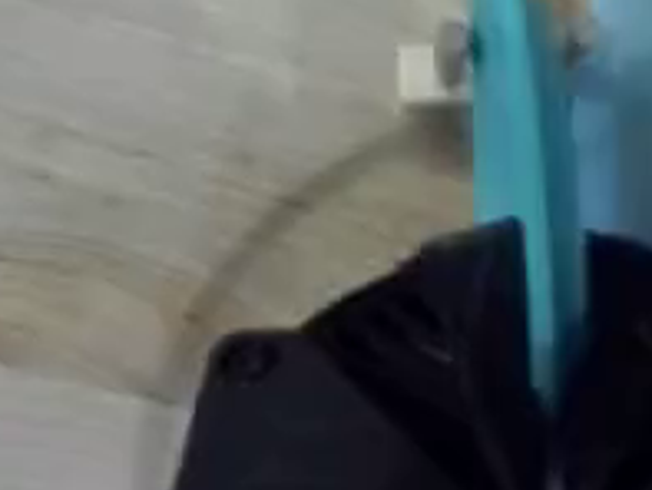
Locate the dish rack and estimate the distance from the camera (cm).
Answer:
(431,81), 29.7 cm

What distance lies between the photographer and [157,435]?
31.9 centimetres

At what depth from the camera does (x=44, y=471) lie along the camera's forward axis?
0.322m

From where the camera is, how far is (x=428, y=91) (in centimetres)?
29.6

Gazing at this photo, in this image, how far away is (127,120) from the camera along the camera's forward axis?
1.050 ft

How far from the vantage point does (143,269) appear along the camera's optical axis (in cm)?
32.0

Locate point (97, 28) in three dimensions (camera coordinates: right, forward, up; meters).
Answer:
(-0.057, 0.321, 0.056)

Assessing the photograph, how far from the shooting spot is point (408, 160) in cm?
31.4

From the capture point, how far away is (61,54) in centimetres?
32.1

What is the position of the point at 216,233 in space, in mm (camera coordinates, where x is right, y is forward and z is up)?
(-27, 318, 3)

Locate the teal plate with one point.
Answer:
(501,137)

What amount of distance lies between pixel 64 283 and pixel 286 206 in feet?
0.190

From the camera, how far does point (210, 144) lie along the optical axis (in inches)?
12.53
